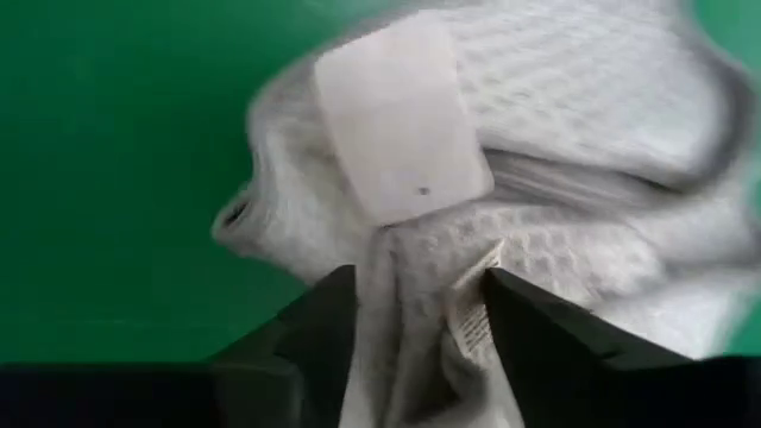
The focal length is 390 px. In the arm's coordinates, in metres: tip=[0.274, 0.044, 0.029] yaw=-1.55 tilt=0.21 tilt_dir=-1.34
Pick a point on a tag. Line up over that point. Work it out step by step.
Tag: pixel (392, 105)
Going straight down, the gripper lands at: (405, 256)
Offset right in the picture ≈ -0.003 m
Offset up in the picture ≈ 0.046 m
Picture right, in the arm's axes = (cos(yaw), sin(yaw)) = (cos(-1.55), sin(-1.55)) = (0.021, -1.000)
Picture up, in the arm's axes = (-sin(yaw), cos(yaw)) = (1.000, 0.021)
Move = offset right · picture right + offset up · picture up = -0.003 · (0.021, -1.000) + 0.046 · (1.000, 0.021) = (0.046, 0.004) m
Target = tip + move = (0.274, 0.044) + (0.046, 0.004) = (0.320, 0.048) m
Length of the move = √(0.046² + 0.004²) = 0.046 m
Lined up to begin with (within 0.02 m)? 0.046 ≥ 0.02, so no
